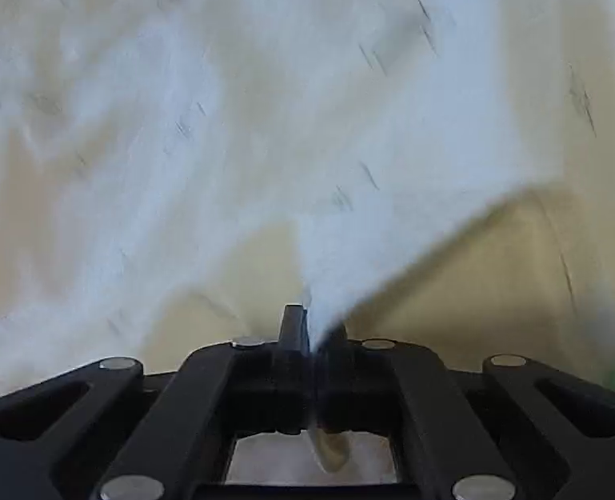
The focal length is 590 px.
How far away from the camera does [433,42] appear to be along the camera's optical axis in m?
0.20

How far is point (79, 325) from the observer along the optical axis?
24.4cm

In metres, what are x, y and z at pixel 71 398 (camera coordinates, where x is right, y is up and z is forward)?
(-0.035, -0.023, 0.082)

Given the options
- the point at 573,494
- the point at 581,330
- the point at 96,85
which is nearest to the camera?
the point at 573,494

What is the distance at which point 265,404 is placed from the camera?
9.6 cm

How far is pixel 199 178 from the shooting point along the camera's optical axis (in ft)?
0.80

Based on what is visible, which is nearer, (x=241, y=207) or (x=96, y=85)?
(x=241, y=207)

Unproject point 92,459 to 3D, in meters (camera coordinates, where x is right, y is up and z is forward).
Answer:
(-0.027, -0.027, 0.069)

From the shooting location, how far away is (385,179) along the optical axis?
18.5 cm

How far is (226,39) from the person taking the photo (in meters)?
0.28

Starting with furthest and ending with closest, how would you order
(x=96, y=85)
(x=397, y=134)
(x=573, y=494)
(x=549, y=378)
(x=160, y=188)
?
(x=96, y=85), (x=160, y=188), (x=397, y=134), (x=549, y=378), (x=573, y=494)

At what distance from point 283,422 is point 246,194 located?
0.14m

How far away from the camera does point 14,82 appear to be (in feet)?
1.26

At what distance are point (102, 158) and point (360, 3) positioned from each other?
151 mm

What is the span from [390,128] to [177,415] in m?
0.14

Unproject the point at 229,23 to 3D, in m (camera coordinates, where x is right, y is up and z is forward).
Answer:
(-0.040, 0.115, 0.285)

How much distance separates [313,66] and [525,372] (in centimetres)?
18.0

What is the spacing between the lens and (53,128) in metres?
0.33

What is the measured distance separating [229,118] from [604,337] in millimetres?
179

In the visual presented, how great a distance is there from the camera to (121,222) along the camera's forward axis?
0.26 meters

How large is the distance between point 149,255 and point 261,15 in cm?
13.0

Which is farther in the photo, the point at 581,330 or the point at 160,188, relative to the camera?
the point at 160,188

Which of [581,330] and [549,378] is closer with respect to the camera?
[549,378]
